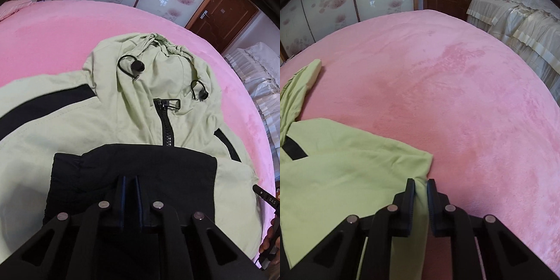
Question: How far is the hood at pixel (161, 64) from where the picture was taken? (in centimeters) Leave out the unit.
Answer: 19.0

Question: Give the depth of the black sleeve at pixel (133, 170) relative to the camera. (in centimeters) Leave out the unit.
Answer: 10.5

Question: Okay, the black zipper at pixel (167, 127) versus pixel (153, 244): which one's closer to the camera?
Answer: pixel (153, 244)

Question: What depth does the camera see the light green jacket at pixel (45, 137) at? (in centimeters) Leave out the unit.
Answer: 8.3

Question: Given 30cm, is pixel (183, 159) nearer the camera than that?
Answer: Yep

